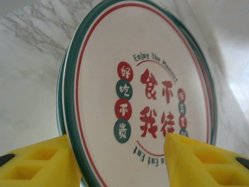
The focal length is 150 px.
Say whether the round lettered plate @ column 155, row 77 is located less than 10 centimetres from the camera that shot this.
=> No.
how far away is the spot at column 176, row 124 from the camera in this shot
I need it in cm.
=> Around 16 centimetres.
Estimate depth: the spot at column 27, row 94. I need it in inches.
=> Around 4 inches.
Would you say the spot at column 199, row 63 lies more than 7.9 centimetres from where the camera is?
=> Yes.
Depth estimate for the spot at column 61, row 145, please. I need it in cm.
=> Around 7 centimetres.
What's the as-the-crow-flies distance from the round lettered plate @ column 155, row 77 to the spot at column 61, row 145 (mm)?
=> Around 107 millimetres.
